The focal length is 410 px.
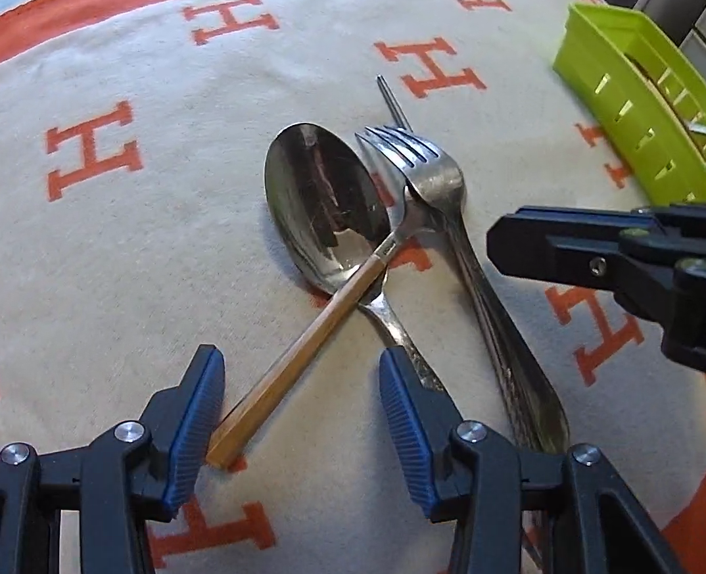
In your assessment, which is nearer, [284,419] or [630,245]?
[630,245]

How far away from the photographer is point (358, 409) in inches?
5.07

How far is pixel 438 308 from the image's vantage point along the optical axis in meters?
0.144

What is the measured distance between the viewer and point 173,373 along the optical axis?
0.122 metres

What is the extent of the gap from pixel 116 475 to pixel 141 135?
141 millimetres

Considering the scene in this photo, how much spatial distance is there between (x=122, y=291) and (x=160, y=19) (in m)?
0.164

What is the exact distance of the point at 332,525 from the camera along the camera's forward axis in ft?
0.378

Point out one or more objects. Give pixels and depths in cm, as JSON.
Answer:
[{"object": "large steel spoon", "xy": [324, 198], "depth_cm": 12.9}, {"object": "wooden-handled utensil", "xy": [294, 350], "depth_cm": 11.9}]

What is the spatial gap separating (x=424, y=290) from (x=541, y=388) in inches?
2.33

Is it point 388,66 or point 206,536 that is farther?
point 388,66

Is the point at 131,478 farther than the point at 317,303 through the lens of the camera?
No

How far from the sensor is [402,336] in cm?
13.5

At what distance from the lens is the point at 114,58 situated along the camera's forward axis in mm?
160

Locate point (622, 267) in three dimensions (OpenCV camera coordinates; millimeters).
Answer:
(67, -3, 84)

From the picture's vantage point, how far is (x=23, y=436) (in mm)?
103

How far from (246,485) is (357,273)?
7.8cm

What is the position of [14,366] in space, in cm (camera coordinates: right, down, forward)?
(-12.3, 3.4, 11.0)

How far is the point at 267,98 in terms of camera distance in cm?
16.3
